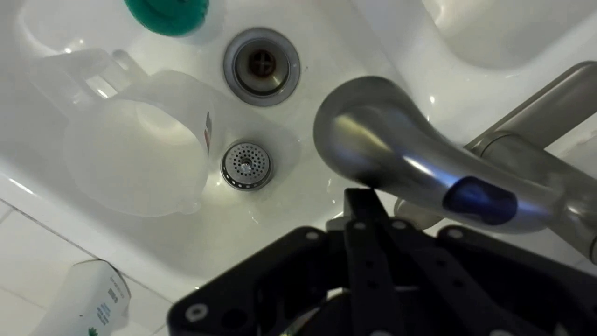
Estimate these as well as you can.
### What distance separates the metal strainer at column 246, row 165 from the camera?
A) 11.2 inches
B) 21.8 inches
B

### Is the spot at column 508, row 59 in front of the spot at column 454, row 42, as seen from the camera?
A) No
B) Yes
B

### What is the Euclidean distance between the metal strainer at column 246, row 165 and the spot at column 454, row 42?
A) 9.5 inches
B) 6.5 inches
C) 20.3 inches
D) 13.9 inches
D

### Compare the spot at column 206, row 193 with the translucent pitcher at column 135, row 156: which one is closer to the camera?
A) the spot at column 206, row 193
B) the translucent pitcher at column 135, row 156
B

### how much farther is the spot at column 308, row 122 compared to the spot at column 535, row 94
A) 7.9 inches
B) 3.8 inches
A

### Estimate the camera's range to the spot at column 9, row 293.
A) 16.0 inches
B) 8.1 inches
A

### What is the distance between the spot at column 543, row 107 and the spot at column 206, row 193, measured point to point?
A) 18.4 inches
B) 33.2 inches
A

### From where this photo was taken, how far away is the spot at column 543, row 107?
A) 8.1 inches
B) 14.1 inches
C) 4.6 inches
B

